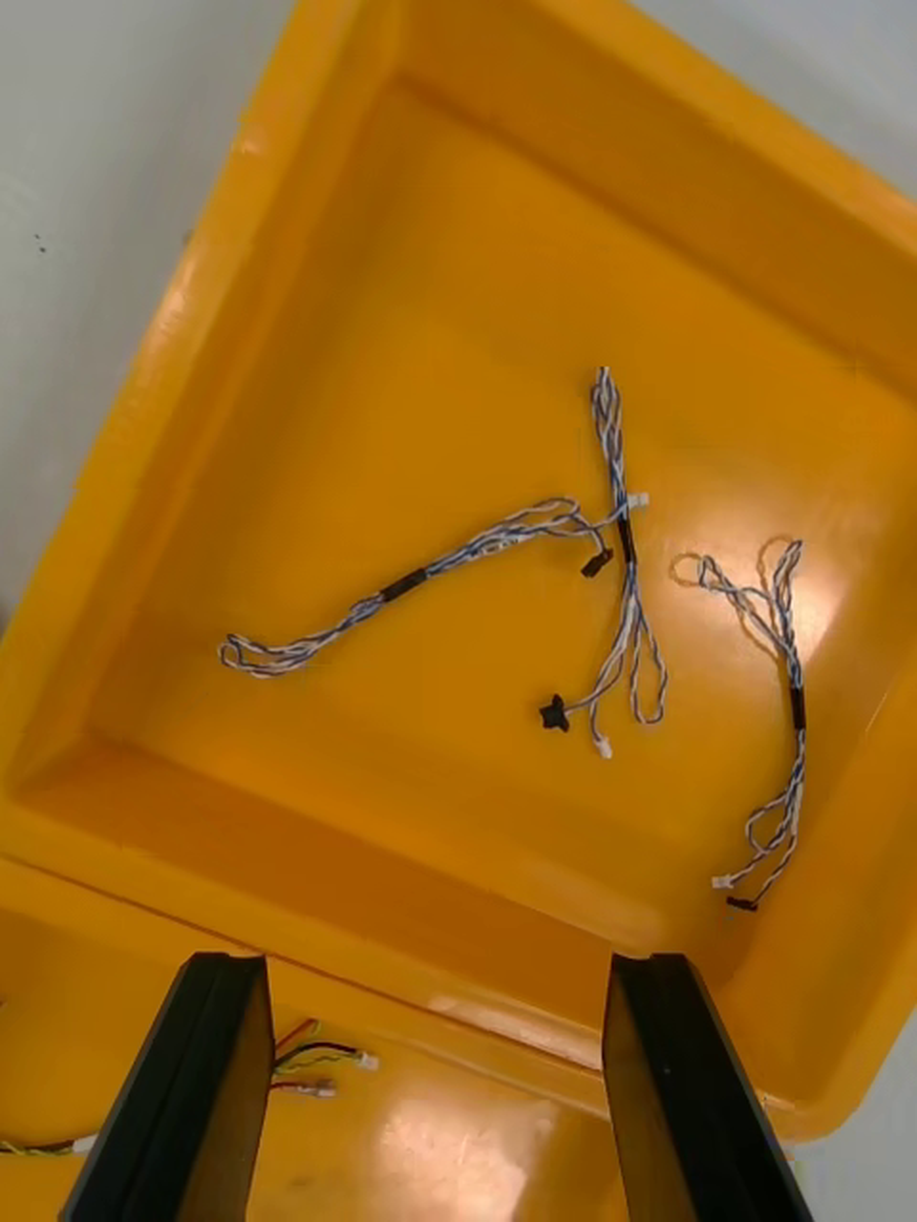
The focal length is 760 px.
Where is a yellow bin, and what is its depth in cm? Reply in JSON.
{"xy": [409, 281], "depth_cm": 27.9}
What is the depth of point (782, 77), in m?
0.288
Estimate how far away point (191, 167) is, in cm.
26.6
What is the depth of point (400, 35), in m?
0.246
